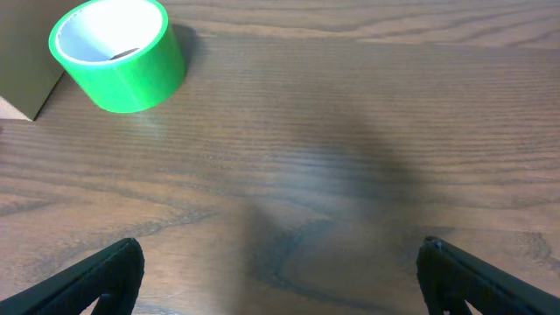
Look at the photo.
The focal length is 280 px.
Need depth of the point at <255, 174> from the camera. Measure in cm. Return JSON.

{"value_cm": 20.7}

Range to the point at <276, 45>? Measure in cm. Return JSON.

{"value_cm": 27.3}

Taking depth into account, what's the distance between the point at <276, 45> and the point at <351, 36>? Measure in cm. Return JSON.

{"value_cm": 7.5}

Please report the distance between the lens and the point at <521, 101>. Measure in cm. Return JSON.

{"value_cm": 23.7}

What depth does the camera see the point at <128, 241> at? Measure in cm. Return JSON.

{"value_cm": 8.8}

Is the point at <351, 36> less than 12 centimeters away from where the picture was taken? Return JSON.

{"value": false}

